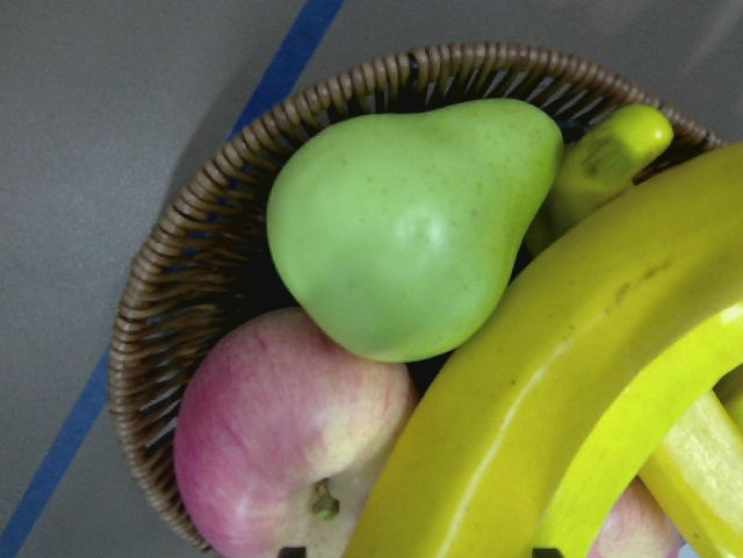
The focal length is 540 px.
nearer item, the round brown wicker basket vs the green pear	The green pear
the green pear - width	6.5 centimetres
